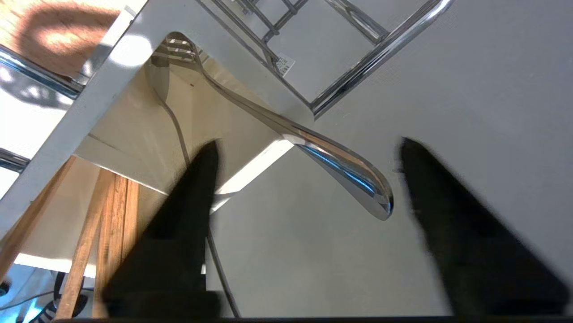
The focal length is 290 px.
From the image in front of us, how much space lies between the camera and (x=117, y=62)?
93 millimetres

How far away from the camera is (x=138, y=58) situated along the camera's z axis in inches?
3.66

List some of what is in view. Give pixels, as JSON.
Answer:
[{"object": "chopsticks", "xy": [108, 224]}, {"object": "fork", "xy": [344, 172]}, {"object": "spoon", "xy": [158, 76]}]

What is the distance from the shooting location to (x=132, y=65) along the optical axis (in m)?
0.094

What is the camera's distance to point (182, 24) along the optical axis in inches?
3.56

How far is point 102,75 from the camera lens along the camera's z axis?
0.096 m

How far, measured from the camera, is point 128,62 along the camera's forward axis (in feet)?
0.305
